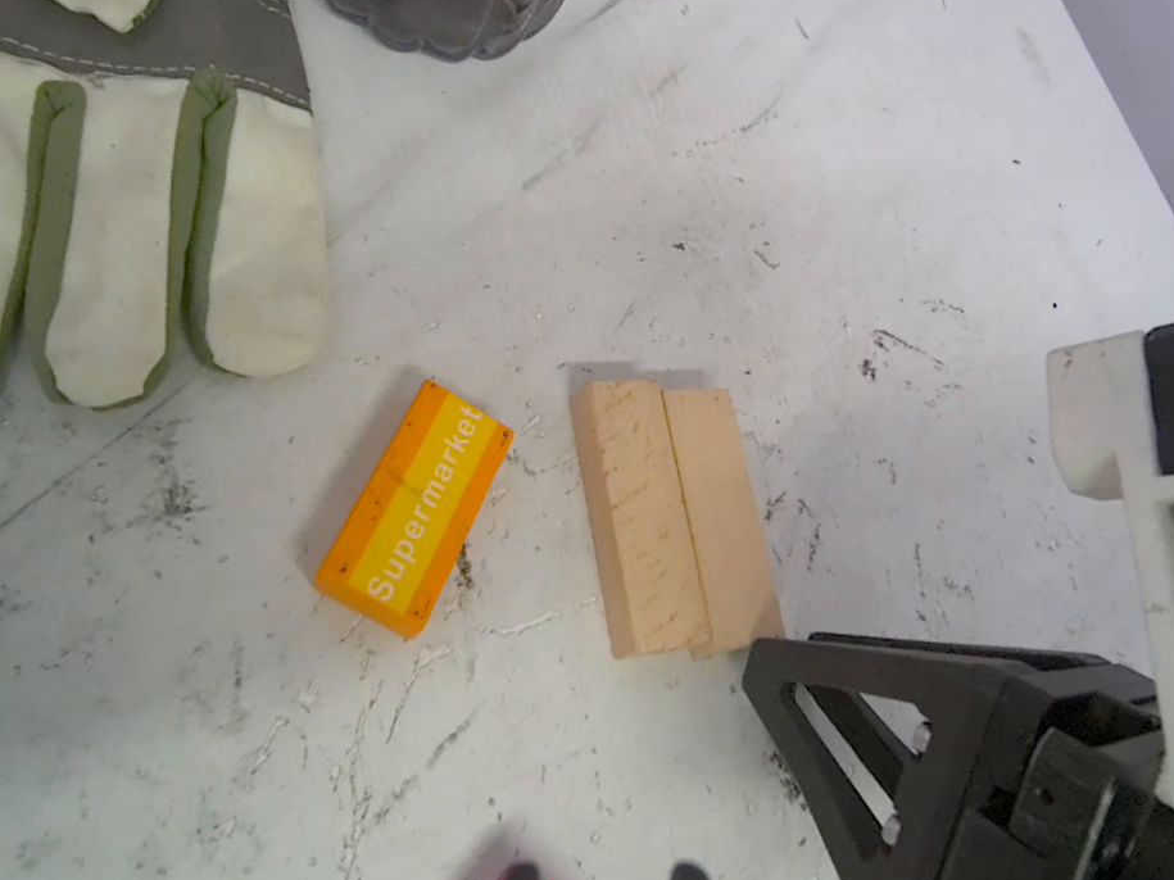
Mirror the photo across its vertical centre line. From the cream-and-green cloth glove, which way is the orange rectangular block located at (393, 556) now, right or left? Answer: Left
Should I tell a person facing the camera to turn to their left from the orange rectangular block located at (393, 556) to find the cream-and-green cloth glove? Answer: No
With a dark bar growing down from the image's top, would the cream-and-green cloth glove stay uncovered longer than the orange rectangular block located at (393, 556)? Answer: No
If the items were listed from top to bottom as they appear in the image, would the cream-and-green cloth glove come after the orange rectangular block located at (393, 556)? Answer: No
